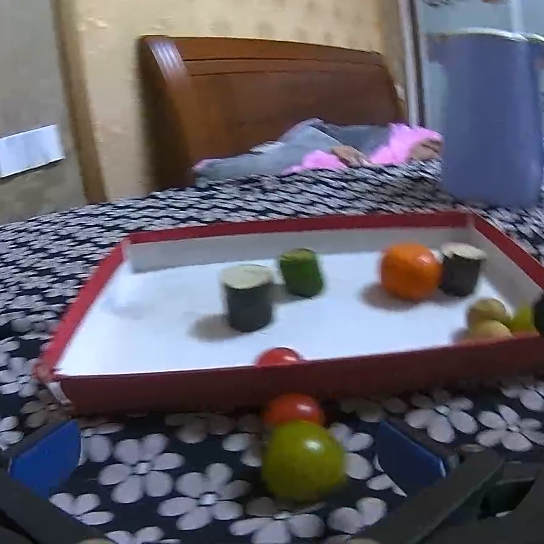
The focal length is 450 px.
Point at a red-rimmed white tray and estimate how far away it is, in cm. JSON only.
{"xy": [144, 338], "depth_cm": 29.6}
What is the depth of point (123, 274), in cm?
36.1
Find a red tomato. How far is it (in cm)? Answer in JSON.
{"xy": [289, 407], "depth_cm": 20.0}
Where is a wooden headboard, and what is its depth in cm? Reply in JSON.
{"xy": [218, 97], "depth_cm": 127.5}
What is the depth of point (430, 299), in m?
0.300
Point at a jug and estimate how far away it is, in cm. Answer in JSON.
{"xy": [498, 152], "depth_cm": 46.5}
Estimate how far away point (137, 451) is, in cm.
20.8
